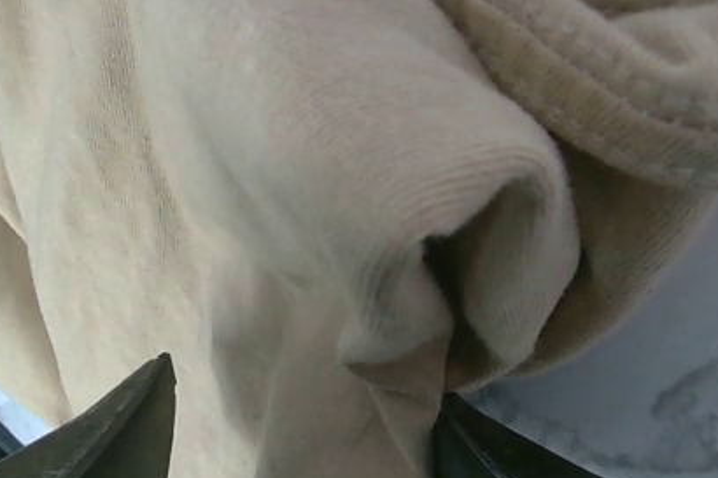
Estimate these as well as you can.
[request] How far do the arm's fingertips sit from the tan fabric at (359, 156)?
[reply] Approx. 8.0 cm
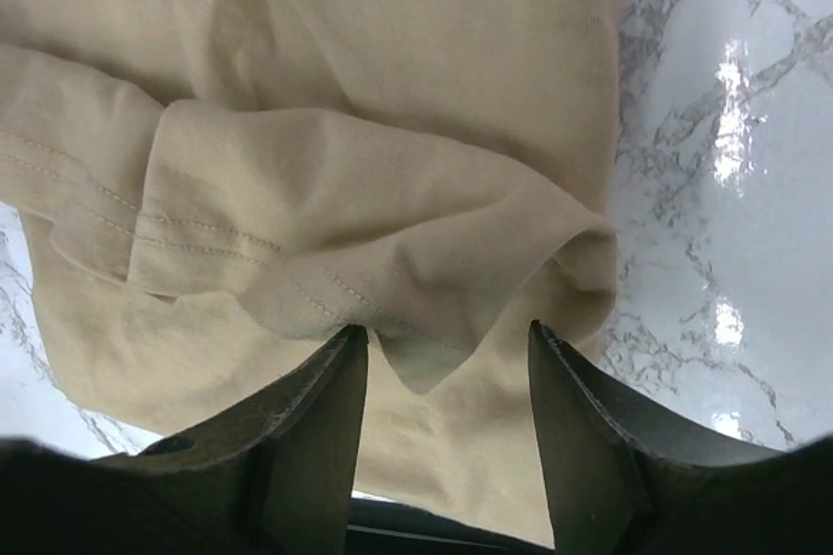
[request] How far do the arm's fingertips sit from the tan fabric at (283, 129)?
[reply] Approx. 7.1 cm
